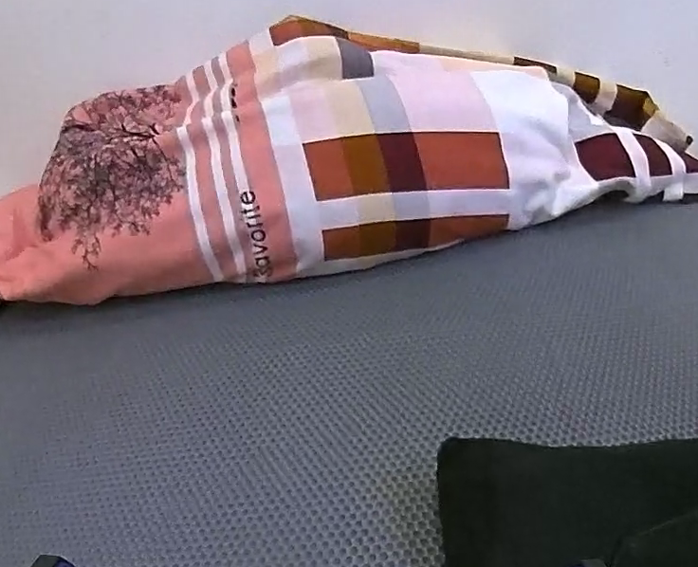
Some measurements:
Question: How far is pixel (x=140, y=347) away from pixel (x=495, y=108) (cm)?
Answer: 37.5 cm

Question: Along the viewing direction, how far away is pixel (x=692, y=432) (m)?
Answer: 0.308 m

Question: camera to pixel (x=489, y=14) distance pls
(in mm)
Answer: 596 mm

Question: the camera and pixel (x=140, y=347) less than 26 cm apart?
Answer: no

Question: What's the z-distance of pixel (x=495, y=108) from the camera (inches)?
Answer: 20.0 in

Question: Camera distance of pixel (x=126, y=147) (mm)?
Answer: 491 mm

